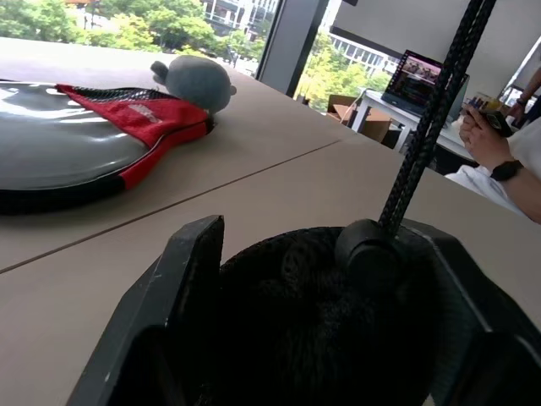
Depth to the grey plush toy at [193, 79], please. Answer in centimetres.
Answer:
40.1 cm
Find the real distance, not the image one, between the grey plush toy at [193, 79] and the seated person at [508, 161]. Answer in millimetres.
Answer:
666 mm
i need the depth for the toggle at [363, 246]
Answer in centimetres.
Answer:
7.7 cm
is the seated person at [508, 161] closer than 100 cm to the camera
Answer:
Yes
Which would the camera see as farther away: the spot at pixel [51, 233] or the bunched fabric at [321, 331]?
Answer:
The spot at pixel [51, 233]
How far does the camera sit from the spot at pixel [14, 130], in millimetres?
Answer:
243 mm
